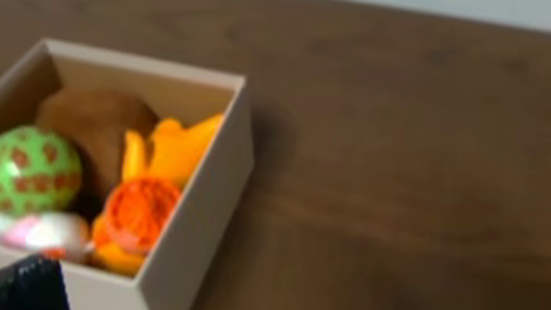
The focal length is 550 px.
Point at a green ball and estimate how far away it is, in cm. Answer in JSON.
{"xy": [27, 166], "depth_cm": 36.9}
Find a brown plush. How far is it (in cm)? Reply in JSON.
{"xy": [88, 116], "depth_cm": 42.6}
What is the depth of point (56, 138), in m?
0.392
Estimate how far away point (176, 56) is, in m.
0.617
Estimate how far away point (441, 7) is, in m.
0.686
